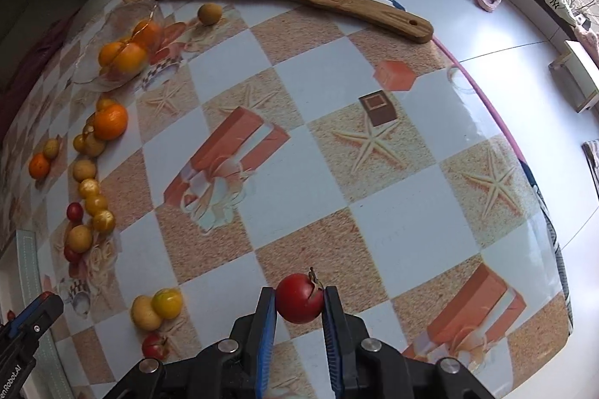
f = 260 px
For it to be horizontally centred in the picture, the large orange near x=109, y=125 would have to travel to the right.
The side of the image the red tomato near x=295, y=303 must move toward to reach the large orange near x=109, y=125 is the left.
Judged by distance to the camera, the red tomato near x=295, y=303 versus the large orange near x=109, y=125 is closer.
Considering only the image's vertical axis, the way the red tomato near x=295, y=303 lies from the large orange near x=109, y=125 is down.
